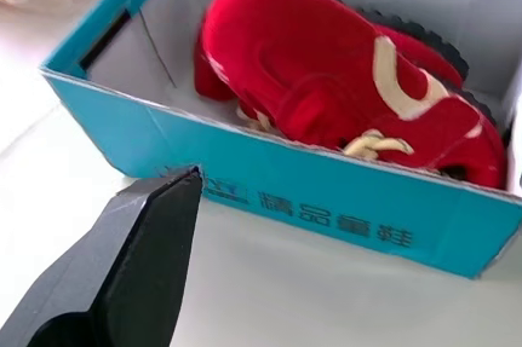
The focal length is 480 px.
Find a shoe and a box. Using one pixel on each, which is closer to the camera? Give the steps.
Shoe: pixel (309, 68), depth ≈ 22.4 cm
Box: pixel (121, 73), depth ≈ 25.7 cm
Comparison: 22.4 < 25.7
Closer: shoe
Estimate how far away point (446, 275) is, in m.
0.248
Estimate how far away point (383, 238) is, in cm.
24.1
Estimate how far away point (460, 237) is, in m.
0.216
